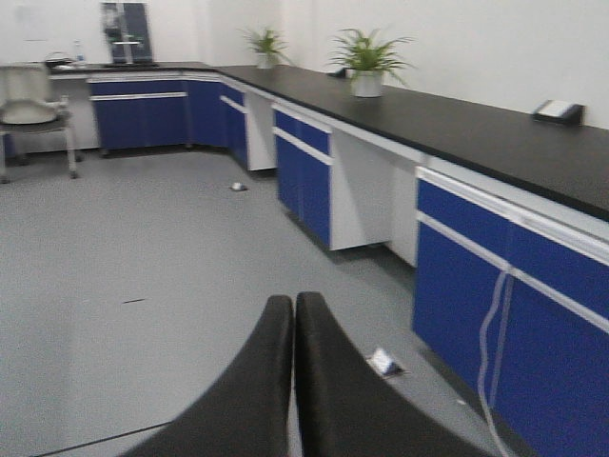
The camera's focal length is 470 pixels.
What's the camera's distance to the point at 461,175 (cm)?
120.9

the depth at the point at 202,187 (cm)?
341.4

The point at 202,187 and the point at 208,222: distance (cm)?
67.9

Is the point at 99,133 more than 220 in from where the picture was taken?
no

